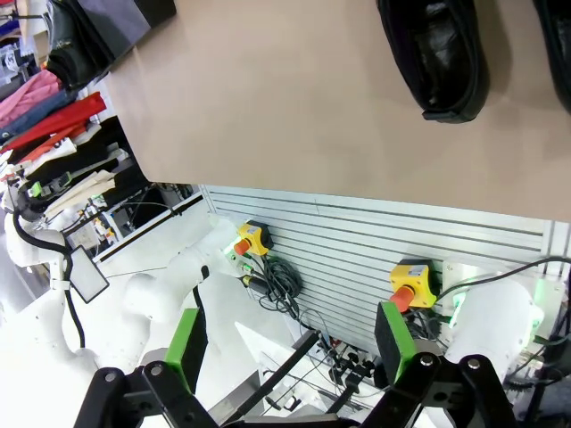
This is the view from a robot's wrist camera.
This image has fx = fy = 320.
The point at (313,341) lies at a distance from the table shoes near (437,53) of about 0.726 metres.
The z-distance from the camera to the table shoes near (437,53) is 0.208 metres.
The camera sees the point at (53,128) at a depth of 1.464 metres.
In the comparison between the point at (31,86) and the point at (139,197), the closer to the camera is the point at (31,86).
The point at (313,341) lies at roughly 0.785 metres from the camera.
